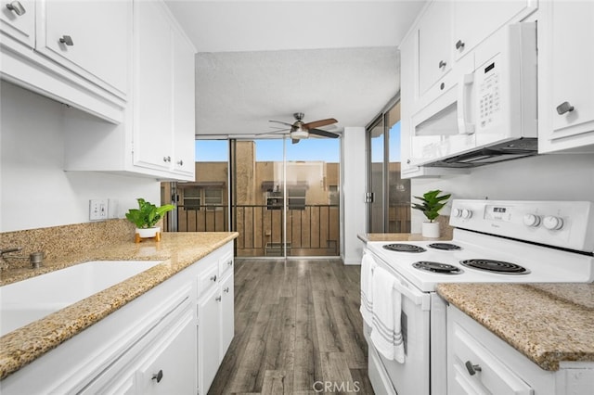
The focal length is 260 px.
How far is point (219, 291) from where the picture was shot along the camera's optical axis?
168 cm

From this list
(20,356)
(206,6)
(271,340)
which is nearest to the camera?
(20,356)

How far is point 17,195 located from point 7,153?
17cm

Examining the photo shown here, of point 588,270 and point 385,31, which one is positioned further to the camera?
point 385,31

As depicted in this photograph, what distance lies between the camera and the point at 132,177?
183 centimetres

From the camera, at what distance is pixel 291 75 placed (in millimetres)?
2707

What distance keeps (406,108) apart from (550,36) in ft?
3.60

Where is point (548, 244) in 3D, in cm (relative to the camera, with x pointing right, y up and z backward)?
(100, -19, -102)

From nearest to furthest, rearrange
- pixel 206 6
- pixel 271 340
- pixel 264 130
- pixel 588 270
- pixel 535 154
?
1. pixel 588 270
2. pixel 535 154
3. pixel 206 6
4. pixel 271 340
5. pixel 264 130

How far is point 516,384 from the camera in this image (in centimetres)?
58

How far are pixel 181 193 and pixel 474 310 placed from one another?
18.8ft

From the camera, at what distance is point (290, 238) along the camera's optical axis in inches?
207

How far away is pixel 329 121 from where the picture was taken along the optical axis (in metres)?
3.42

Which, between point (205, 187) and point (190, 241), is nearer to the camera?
point (190, 241)

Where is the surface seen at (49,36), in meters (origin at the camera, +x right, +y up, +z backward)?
(-0.84, 0.55, -0.87)

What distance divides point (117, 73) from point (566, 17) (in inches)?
68.5

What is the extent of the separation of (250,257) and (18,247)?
410cm

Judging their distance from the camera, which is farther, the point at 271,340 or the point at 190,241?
the point at 271,340

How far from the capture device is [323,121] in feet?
11.2

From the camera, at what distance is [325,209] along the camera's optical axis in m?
5.31

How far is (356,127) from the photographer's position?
4641mm

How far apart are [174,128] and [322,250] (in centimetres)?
407

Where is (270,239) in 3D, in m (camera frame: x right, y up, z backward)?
(-0.54, -0.87, -5.26)
